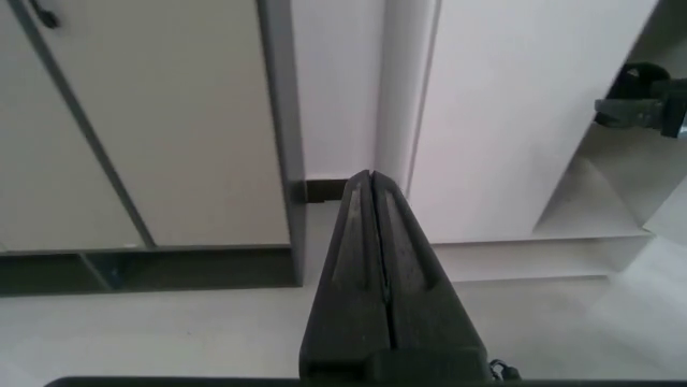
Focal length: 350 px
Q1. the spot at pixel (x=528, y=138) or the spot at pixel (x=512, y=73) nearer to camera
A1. spot at pixel (x=512, y=73)

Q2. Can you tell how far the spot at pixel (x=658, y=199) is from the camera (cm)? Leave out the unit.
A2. 45.4

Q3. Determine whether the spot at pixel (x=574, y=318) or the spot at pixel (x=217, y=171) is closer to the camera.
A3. spot at pixel (x=217, y=171)

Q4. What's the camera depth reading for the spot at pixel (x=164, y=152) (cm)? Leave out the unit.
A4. 35.8

